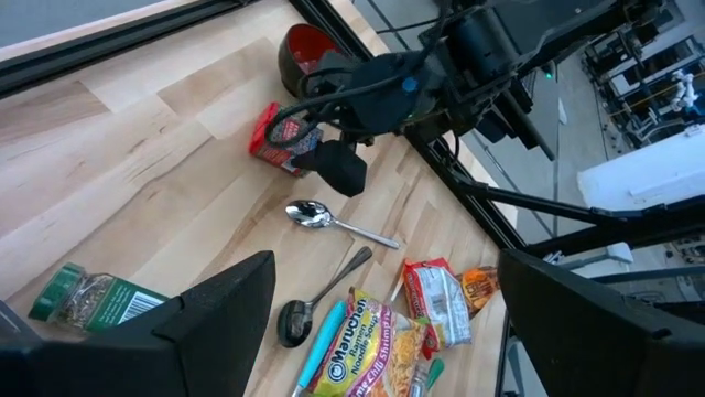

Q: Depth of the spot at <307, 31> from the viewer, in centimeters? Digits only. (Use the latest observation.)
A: 52.6
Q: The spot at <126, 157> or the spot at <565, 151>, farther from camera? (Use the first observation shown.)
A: spot at <565, 151>
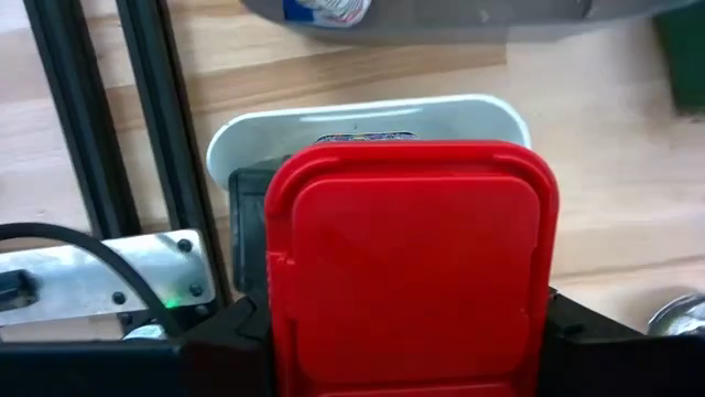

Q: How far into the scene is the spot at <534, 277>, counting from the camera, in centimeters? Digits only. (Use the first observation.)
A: 8.8
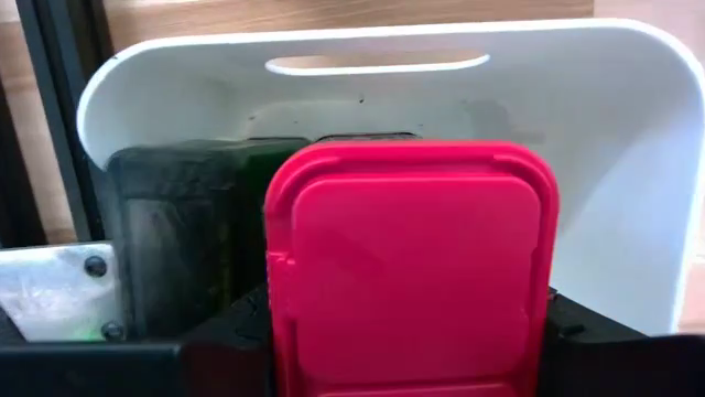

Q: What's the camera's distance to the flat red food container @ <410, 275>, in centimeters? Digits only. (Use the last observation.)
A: 6.1
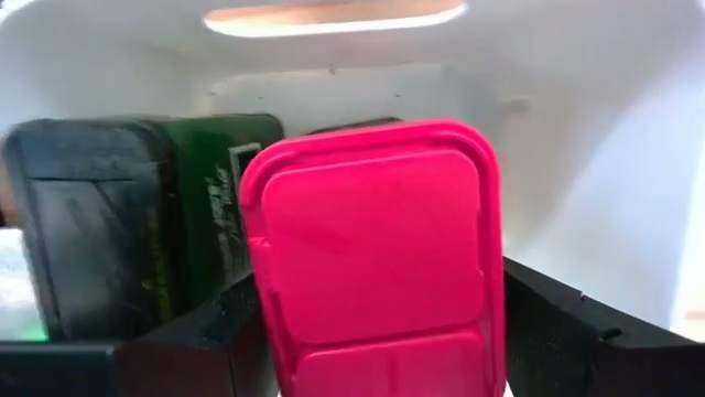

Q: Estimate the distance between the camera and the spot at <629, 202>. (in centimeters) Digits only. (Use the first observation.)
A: 382.8
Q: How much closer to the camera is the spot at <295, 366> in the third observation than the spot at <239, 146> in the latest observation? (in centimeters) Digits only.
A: 3.4
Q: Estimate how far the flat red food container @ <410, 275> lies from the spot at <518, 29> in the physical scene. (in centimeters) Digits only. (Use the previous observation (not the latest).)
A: 5.5
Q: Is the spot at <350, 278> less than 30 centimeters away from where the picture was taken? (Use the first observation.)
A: No
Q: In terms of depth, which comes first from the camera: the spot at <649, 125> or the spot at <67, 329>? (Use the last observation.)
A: spot at <67, 329>
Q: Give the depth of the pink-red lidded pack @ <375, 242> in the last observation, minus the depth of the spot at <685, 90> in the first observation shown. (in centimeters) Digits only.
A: -406.3
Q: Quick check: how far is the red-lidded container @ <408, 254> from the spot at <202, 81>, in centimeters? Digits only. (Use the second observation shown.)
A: 21.9
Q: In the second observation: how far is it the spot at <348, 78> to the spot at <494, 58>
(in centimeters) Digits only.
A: 8.9
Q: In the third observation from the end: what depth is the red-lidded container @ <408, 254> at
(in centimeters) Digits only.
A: 5.9
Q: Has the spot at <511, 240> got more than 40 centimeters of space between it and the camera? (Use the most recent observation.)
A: No
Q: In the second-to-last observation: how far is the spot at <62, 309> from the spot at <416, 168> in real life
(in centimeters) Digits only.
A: 17.4
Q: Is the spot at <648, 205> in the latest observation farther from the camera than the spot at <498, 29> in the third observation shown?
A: Yes
